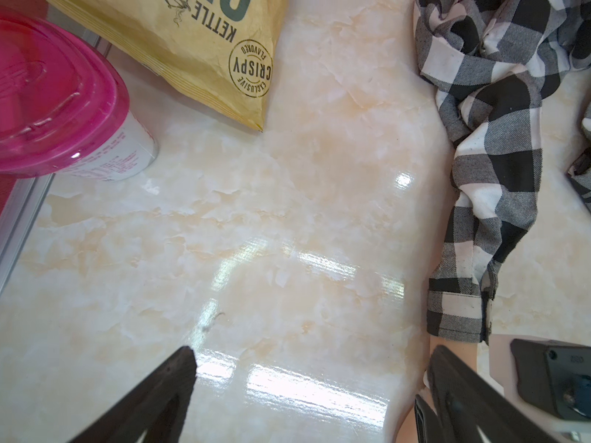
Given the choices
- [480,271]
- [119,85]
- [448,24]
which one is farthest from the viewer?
[448,24]

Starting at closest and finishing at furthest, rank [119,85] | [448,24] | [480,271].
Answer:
[119,85]
[480,271]
[448,24]

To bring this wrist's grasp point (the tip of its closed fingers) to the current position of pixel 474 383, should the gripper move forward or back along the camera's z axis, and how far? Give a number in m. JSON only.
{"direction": "back", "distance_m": 0.026}

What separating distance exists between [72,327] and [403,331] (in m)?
0.33

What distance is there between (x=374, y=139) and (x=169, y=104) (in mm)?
225

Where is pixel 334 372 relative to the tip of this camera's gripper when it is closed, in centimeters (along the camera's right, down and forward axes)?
(3.4, 10.1, 16.7)

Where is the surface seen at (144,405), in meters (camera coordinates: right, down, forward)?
(-0.041, 0.047, 0.072)

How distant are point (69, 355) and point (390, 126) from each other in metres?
0.39

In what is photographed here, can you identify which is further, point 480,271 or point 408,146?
point 408,146

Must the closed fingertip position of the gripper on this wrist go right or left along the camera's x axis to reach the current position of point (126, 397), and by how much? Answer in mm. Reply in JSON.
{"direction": "left", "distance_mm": 55}

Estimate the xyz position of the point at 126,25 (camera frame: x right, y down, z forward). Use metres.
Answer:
(-0.136, -0.149, 0.211)

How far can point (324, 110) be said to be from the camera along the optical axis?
0.28 meters

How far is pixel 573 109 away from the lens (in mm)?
298

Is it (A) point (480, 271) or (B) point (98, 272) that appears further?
(B) point (98, 272)

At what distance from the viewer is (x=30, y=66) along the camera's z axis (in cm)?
16.1

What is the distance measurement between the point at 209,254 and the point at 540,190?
405 millimetres

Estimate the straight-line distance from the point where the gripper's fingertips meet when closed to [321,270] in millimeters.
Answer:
174

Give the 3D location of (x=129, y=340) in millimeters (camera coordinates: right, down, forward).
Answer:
(-158, 107, 255)

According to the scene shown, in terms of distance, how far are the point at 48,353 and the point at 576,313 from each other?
580mm

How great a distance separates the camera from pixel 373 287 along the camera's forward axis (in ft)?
0.89

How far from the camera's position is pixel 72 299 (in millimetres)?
254

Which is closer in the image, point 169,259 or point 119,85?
point 119,85

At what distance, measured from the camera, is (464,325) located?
0.23m

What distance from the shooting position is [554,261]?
0.933ft

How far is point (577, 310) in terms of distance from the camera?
0.28 m

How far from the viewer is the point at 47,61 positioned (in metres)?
0.16

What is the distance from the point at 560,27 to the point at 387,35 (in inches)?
8.19
